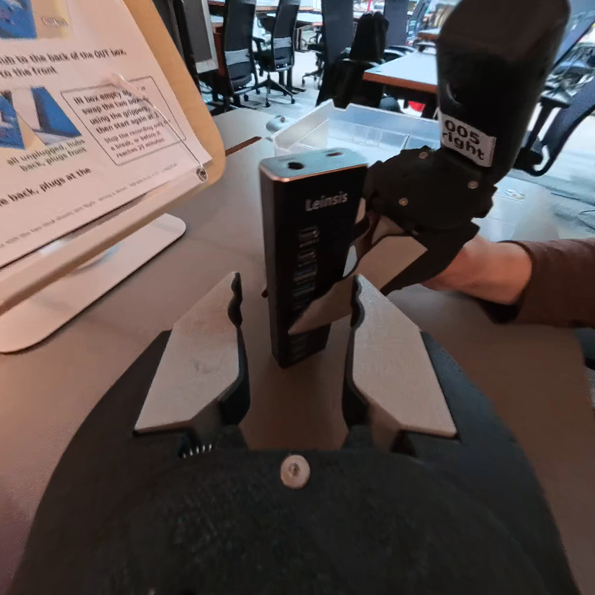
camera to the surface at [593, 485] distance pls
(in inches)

about 7.2 in

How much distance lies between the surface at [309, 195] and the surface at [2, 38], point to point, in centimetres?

about 23.4 cm

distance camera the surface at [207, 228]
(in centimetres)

about 34.3 cm

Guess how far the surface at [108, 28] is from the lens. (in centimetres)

about 20.2 cm

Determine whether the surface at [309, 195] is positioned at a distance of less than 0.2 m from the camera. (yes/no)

yes

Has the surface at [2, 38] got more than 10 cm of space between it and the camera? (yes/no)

yes

